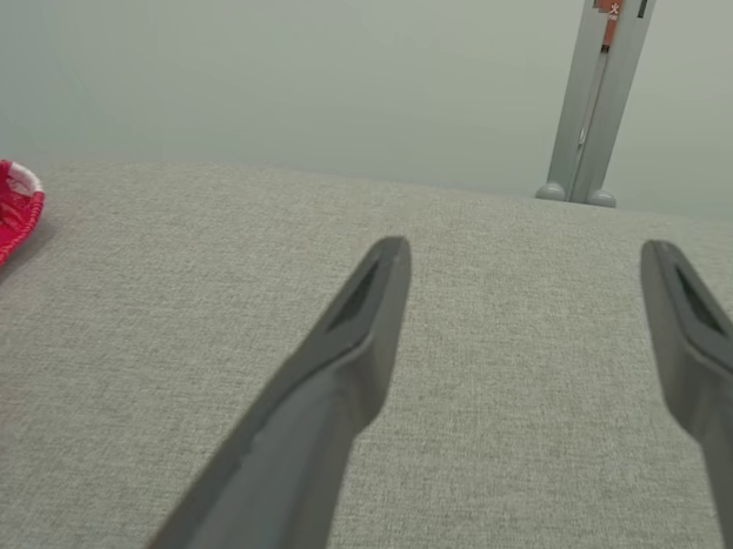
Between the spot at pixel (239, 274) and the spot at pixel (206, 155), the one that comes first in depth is the spot at pixel (239, 274).
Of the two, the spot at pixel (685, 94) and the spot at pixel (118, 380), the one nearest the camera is the spot at pixel (118, 380).
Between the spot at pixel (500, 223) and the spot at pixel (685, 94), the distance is 42.8 cm.
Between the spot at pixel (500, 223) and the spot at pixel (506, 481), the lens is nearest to the spot at pixel (506, 481).
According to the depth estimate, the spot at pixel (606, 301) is 30.1 cm from the camera.
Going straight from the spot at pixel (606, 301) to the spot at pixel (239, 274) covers 19.6 cm.
